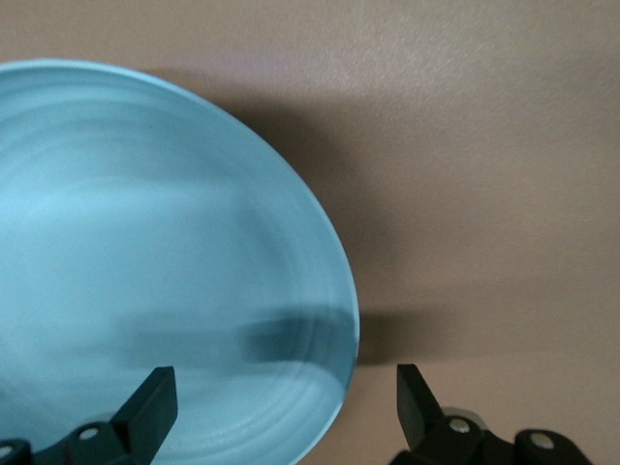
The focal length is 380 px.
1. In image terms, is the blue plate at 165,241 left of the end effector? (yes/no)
Yes
